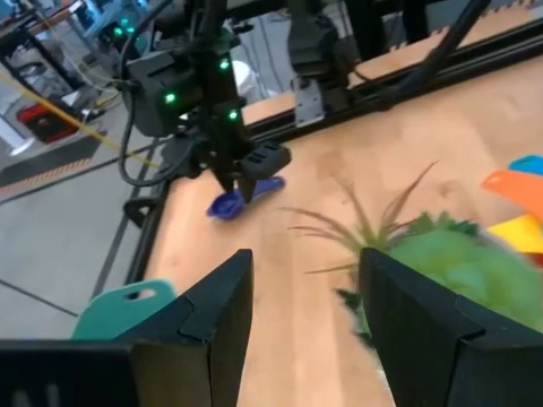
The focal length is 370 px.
Q: What distance is pixel (x=148, y=57) from the camera at? No need to be exact. Write numbers in words.
A: Thirty-six centimetres
Q: Give me the depth of pixel (x=518, y=320). No need to be exact. Write numbers in words.
A: Eighteen centimetres
Q: Is pixel (x=40, y=265) at a shallower depth than pixel (x=24, y=28)?
A: Yes
